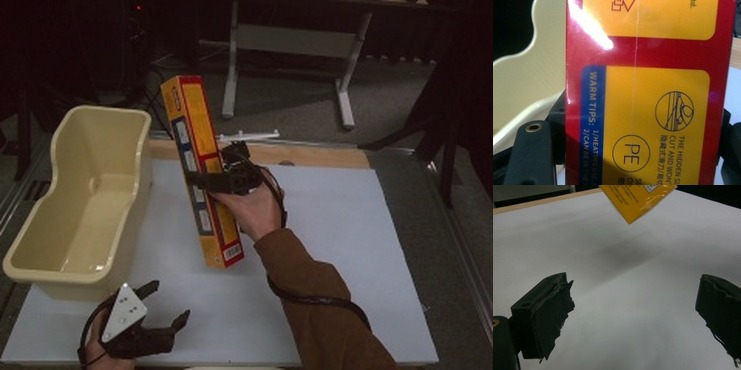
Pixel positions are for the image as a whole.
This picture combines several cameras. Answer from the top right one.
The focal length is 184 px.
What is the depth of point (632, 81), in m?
0.066
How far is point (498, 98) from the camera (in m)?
0.330
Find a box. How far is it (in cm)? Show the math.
Pixel: (649, 87)
Edge pixels: (566, 84), (725, 89)
Size in pixels = sqrt((725 - 566)^2 + (89 - 84)^2) = 159 px
True size: about 5.8 cm
Depth = focal length * true size / size in pixels = 184 * 5.8 / 159 = 6.7 cm
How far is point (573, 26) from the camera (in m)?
0.064
